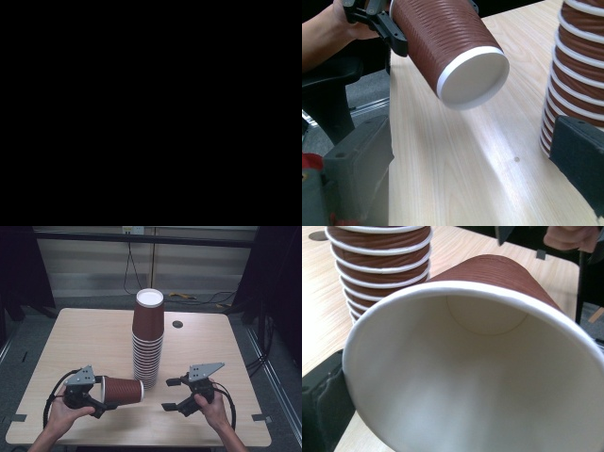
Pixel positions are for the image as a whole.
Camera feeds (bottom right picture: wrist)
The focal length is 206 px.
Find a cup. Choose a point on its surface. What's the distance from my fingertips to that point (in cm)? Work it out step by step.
Where the fingertips would meet: at (457, 352), depth ≈ 11.4 cm
Cup: at (485, 367), depth ≈ 12.0 cm
Forward = object depth - fingertip depth = 12.0 - 11.4 = 0.6 cm
Right of the fingertips ≈ 1.7 cm
Down from the fingertips ≈ 0.9 cm
Distance = √(forward² + right² + down²) = √(0.6² + 1.7² + 0.9²) = 2.0 cm
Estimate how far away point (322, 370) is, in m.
0.061
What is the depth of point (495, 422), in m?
0.086
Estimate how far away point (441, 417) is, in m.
0.091
